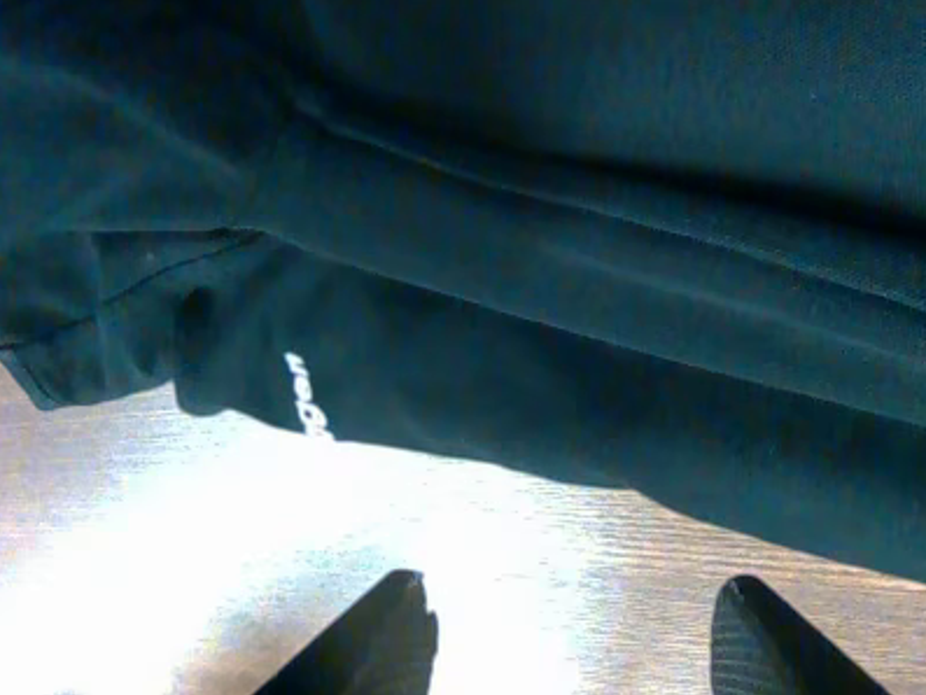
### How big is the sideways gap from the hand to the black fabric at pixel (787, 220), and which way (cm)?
4.1 to the right

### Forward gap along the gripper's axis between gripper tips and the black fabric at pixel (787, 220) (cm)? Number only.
6.9

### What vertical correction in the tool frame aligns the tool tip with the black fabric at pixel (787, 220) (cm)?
3.1 up

